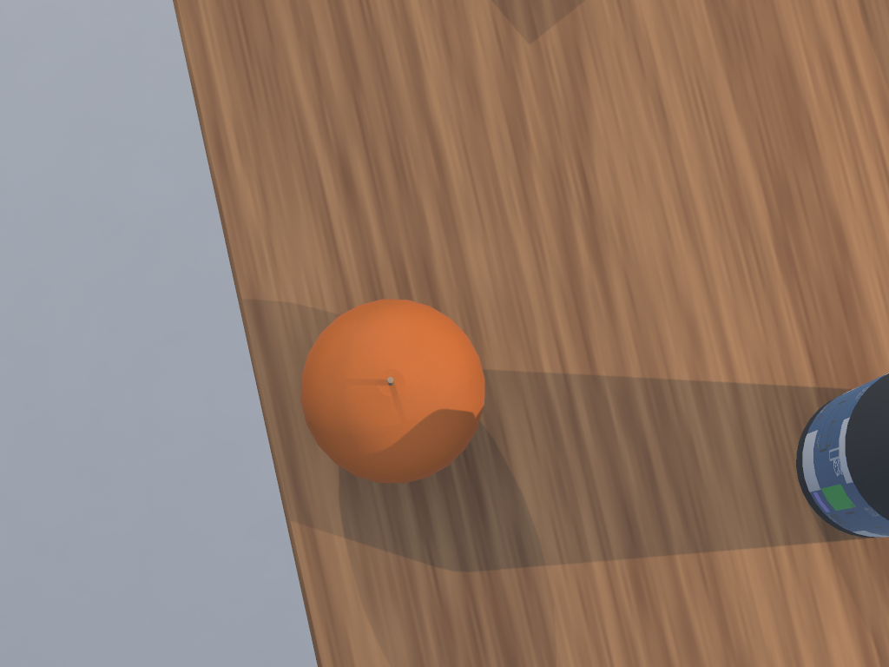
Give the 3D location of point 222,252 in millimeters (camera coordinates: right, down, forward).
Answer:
(-210, -77, 1795)

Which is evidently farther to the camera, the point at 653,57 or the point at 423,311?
the point at 653,57

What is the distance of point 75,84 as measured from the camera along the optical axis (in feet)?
5.956

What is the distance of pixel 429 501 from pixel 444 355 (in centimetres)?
8.6

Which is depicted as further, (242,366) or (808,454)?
(242,366)

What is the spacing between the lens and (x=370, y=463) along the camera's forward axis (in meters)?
0.775

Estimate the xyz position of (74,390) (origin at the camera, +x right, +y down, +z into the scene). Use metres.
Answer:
(-0.347, 0.053, 1.778)

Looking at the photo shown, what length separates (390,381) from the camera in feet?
2.472

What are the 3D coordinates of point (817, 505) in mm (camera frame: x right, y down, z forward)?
(160, 74, 816)

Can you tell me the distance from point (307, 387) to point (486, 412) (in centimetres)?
9.2

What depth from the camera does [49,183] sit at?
1.803 meters

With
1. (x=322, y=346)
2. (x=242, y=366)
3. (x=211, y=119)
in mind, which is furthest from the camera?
(x=242, y=366)

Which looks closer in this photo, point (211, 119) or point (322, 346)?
point (322, 346)

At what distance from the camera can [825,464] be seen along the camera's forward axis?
77.0 centimetres

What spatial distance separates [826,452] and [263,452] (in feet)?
3.472

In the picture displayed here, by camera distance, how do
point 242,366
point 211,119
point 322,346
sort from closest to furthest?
point 322,346 → point 211,119 → point 242,366

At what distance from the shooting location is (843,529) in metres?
0.818

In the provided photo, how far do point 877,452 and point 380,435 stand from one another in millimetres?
196

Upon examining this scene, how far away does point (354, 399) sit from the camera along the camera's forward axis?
76.5 cm

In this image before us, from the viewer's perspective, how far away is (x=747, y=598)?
82.4cm

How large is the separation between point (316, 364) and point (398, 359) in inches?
1.45

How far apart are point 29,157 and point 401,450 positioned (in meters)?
1.124

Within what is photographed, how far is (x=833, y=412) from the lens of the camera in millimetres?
779
